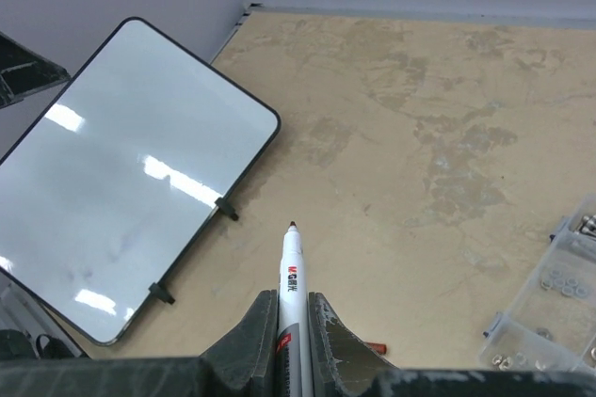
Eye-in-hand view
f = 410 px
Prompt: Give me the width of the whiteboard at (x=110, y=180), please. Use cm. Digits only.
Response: 29.2

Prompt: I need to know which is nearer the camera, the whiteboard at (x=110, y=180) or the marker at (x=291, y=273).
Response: marker

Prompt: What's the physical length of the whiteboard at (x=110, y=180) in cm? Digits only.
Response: 41.4

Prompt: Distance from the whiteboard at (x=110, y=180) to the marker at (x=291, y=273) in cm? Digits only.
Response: 52.3

